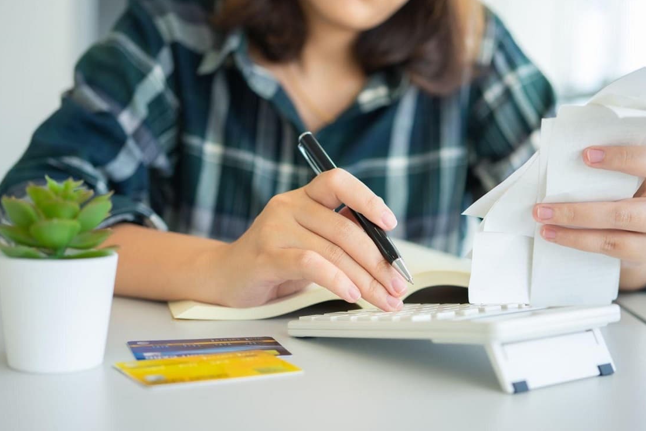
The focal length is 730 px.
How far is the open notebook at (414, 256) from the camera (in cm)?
72.7
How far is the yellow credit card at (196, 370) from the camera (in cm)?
51.3
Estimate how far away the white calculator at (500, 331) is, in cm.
52.0
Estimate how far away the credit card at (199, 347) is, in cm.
57.6
